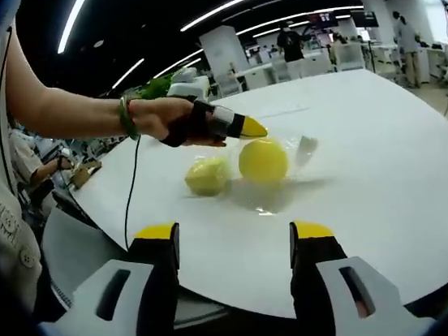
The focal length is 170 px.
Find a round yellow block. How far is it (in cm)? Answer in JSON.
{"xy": [262, 160], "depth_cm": 27.3}
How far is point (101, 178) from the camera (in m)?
0.796
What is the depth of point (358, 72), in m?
0.749
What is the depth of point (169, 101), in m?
0.248
